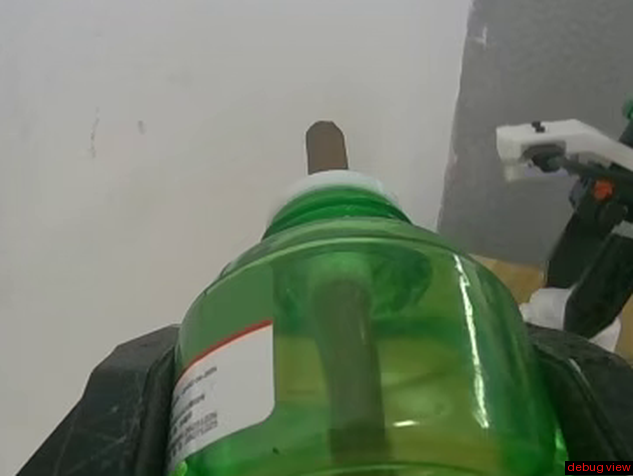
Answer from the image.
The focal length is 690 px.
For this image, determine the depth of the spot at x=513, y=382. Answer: 6.9 centimeters.
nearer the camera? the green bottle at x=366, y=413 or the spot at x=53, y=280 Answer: The green bottle at x=366, y=413.
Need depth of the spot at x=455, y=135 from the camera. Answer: 75.8 centimeters.
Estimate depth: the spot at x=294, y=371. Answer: 6.5 centimeters.
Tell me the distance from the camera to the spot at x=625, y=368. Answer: 7.4 centimeters.
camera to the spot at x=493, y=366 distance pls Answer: 6.9 centimeters.
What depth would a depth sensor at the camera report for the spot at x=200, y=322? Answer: 7.6 centimeters.
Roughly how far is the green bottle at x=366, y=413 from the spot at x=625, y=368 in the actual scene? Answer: 3.1 centimeters.
